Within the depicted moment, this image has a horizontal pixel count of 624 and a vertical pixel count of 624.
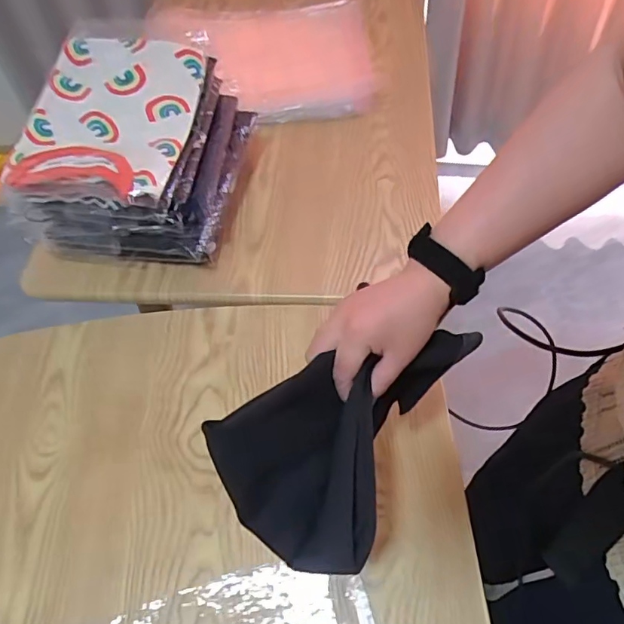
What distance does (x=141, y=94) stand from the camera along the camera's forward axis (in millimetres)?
665

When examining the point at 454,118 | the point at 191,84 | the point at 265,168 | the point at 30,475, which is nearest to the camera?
the point at 30,475

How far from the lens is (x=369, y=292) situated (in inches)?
16.44

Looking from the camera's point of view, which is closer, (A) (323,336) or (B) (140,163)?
(A) (323,336)

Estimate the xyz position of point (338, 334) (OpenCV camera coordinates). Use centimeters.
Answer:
(2.1, 1.9, 39.2)

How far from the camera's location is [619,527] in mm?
327

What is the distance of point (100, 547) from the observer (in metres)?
0.505

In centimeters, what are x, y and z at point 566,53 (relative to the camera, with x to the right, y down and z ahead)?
(80.7, -80.4, 166.0)

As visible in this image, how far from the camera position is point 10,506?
54.0 cm

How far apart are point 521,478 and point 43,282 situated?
26.00 inches

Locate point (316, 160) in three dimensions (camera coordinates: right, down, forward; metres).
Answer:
(0.008, -0.245, 0.868)

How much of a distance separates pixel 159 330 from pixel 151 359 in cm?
4.2

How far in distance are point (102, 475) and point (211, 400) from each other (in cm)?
14.2

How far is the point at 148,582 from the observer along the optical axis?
482mm

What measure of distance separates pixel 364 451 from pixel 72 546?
0.347 m

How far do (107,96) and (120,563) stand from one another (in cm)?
55.3

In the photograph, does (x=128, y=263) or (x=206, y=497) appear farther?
(x=128, y=263)

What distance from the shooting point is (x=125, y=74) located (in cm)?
68.4

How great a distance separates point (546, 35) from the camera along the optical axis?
161.2 centimetres

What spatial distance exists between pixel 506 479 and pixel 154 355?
459 millimetres

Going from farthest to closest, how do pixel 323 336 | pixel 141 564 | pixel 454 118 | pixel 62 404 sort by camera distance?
pixel 454 118 > pixel 62 404 > pixel 141 564 > pixel 323 336

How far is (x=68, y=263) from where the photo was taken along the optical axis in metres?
0.731

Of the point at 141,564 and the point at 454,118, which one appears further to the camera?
the point at 454,118
